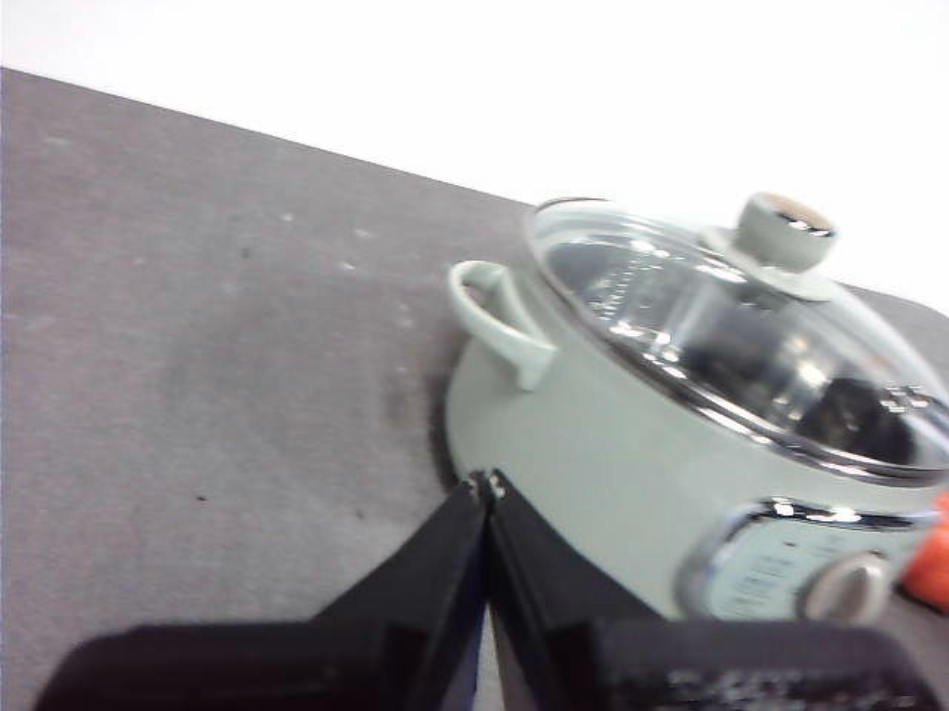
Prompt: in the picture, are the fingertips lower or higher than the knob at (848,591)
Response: Higher

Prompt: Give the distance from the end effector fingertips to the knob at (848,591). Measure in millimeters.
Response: 211 millimeters

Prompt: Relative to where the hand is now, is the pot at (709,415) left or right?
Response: Right

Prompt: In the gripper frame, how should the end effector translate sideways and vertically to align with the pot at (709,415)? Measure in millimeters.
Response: Right: 84 millimeters, down: 37 millimeters

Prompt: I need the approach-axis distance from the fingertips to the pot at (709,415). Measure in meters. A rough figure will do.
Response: 0.11 meters

